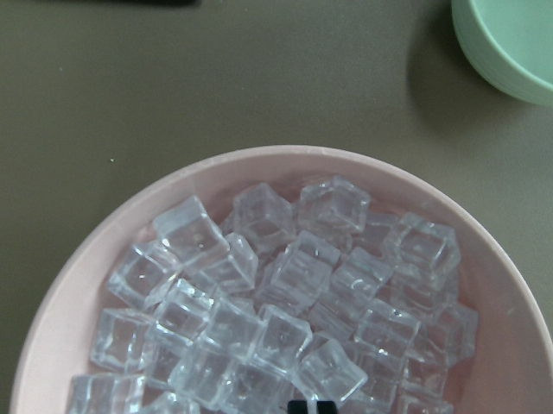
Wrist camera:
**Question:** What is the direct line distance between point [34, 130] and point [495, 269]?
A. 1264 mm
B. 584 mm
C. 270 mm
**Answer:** C

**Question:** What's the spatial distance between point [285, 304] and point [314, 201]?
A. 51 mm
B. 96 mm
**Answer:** A

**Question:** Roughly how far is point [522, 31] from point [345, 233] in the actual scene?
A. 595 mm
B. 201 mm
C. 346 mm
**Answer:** B

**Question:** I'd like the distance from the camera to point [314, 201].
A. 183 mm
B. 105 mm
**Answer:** A

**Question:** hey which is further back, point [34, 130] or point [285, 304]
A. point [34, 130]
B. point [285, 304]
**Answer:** A

